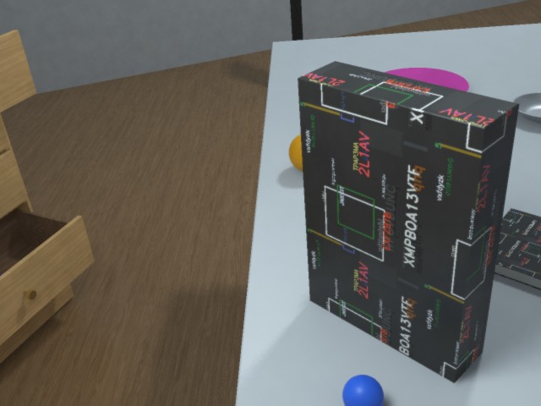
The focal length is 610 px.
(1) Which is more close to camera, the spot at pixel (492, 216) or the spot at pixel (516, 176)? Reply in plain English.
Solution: It's the spot at pixel (492, 216).
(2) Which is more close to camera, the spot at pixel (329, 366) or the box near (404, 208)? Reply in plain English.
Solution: It's the box near (404, 208).
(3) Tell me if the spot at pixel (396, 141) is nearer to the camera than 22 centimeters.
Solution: No.
